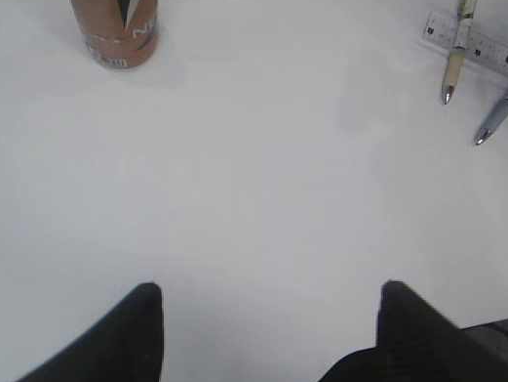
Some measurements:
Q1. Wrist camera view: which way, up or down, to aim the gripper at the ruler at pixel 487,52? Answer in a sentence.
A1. Per the wrist feed, pointing the jaws at the ruler at pixel 487,52 needs a move up.

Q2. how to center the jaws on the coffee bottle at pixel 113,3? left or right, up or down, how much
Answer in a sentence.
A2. Before approaching the coffee bottle at pixel 113,3, the arm must first move 3.8 in left and 2.9 in up.

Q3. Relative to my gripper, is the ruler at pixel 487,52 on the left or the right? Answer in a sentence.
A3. Aligning the TCP with the ruler at pixel 487,52 requires a shift to the right.

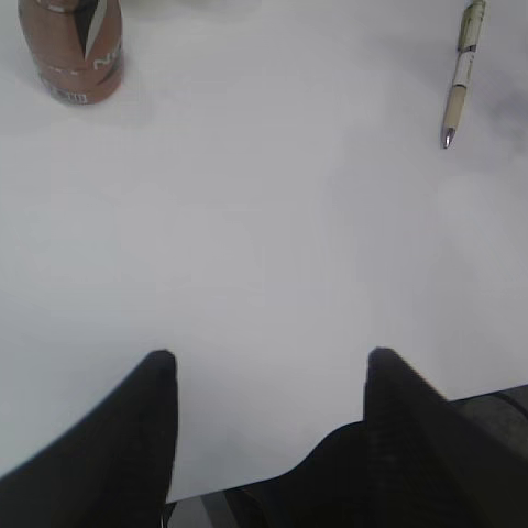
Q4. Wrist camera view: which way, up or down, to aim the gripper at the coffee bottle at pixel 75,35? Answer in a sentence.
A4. Per the wrist feed, pointing the jaws at the coffee bottle at pixel 75,35 needs a move up.

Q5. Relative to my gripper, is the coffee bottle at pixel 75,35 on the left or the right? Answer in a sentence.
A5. Aligning the TCP with the coffee bottle at pixel 75,35 requires a shift to the left.

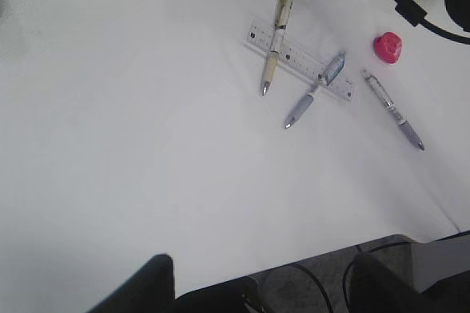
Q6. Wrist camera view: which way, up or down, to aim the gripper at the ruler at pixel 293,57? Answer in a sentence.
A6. Per the wrist feed, pointing the jaws at the ruler at pixel 293,57 needs a move up.

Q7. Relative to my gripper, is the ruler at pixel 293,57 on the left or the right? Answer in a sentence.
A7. Aligning the TCP with the ruler at pixel 293,57 requires a shift to the right.

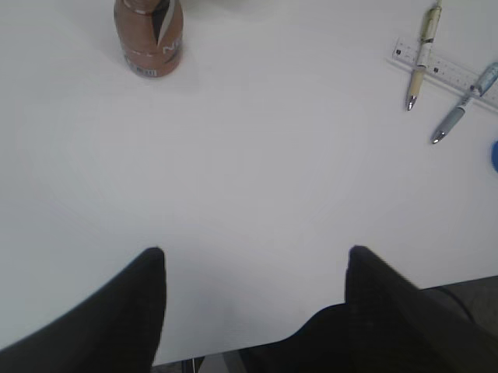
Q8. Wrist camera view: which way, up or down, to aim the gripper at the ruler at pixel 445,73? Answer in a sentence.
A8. Per the wrist feed, pointing the jaws at the ruler at pixel 445,73 needs a move up.

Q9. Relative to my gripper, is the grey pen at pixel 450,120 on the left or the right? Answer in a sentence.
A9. Aligning the TCP with the grey pen at pixel 450,120 requires a shift to the right.

